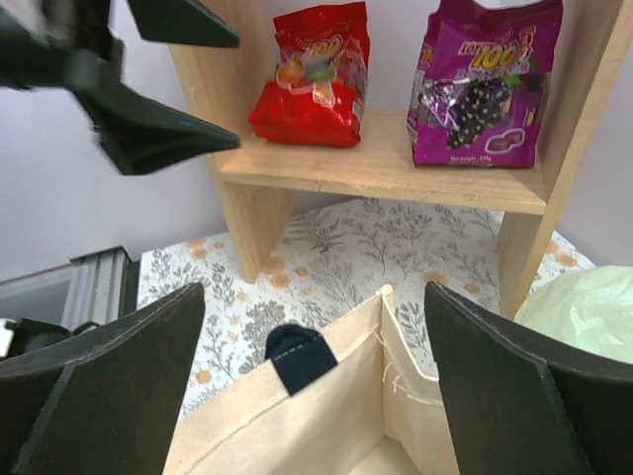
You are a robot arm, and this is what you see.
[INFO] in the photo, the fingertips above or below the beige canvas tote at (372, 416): above
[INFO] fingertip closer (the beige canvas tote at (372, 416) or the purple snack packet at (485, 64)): the beige canvas tote
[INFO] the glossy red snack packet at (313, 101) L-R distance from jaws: left 0.2 inches
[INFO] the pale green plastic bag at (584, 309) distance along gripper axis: 2.3 inches
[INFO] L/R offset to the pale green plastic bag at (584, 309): right 7.6 inches
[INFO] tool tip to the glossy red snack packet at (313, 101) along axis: 13.3 inches
